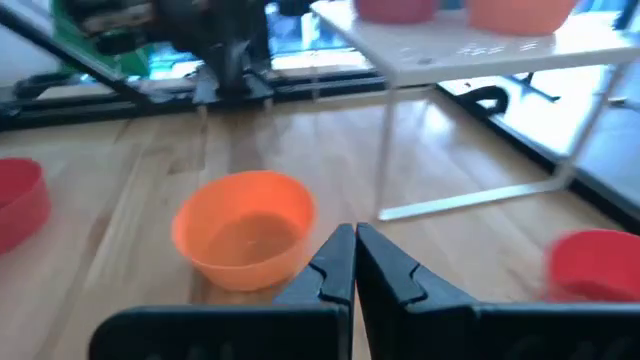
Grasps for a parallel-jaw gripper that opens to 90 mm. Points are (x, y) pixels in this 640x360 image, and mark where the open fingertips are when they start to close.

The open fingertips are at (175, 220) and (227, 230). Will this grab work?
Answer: Yes

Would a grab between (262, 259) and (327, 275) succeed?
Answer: Yes

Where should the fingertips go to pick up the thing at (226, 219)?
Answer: [[168, 238], [218, 242]]

